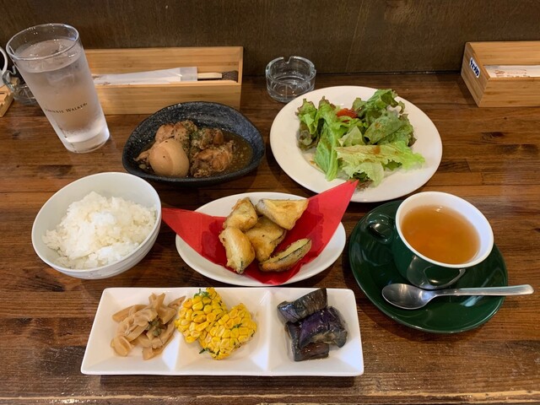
**Give an estimate of the overall length of the silver teaspoon. Use centimeters. Return JSON.**
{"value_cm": 14.1}

**I need the width of the green saucer. Use centimeters. Return JSON.**
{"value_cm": 15.1}

**How long is the white round plate located at (317, 177), measured along its longest visible side (centimeters)? Return JSON.**
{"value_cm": 20.0}

